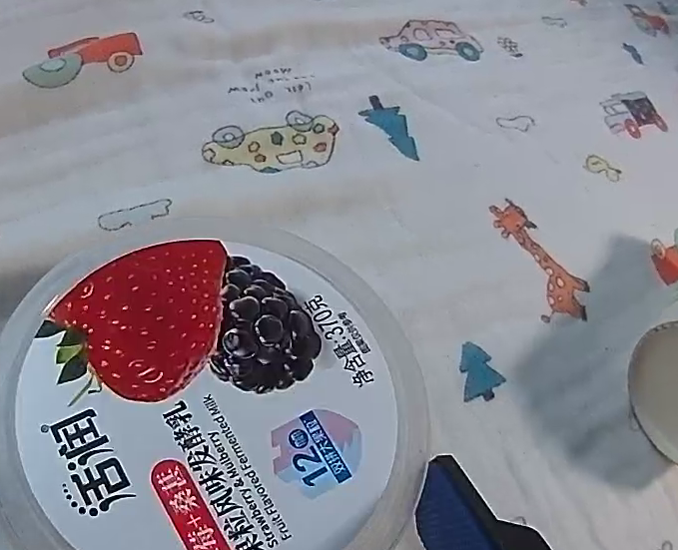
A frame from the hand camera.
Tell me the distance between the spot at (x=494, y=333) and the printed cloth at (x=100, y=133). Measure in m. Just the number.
0.143

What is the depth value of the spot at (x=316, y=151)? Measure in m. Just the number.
0.210

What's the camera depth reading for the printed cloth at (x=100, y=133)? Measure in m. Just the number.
0.189

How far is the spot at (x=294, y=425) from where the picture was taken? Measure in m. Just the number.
0.114

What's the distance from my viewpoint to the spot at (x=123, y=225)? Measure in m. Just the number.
0.172

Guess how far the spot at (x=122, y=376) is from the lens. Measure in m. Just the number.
0.110

